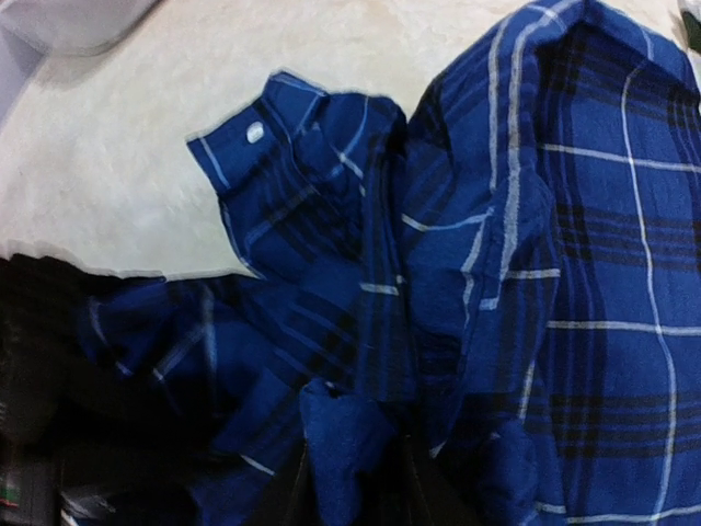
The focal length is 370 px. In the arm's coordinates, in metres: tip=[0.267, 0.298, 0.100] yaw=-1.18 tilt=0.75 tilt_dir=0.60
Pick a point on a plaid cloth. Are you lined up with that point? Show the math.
Plaid cloth: pixel (478, 263)
Where the gripper would land if lowered vertically: (356, 454)
Gap right in the picture ≈ 0.039 m
Gap up in the picture ≈ 0.058 m
Picture right, in the arm's axes = (cos(yaw), sin(yaw)) = (cos(-1.18), sin(-1.18)) = (0.381, -0.925)
Picture up, in the arm's axes = (-sin(yaw), cos(yaw)) = (0.925, 0.381)
Move = gap right × picture right + gap up × picture up = 0.039 × (0.381, -0.925) + 0.058 × (0.925, 0.381) = (0.069, -0.014) m
Target = tip + move = (0.267, 0.298) + (0.069, -0.014) = (0.336, 0.284) m
Distance to move = √(0.069² + (-0.014)²) = 0.070 m
Lined up (within 0.02 m)? 0.070 ≥ 0.02, so no
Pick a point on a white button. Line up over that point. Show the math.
White button: pixel (254, 134)
Where the gripper would land if lowered vertically: (356, 454)
Gap right in the picture ≈ -0.080 m
Gap up in the picture ≈ 0.175 m
Picture right, in the arm's axes = (cos(yaw), sin(yaw)) = (cos(-1.18), sin(-1.18)) = (0.381, -0.925)
Picture up, in the arm's axes = (-sin(yaw), cos(yaw)) = (0.925, 0.381)
Move = gap right × picture right + gap up × picture up = -0.080 × (0.381, -0.925) + 0.175 × (0.925, 0.381) = (0.131, 0.141) m
Target = tip + move = (0.267, 0.298) + (0.131, 0.141) = (0.398, 0.439) m
Distance to move = √(0.131² + 0.141²) = 0.192 m
Lined up before the move (within 0.02 m)? 0.192 ≥ 0.02, so no
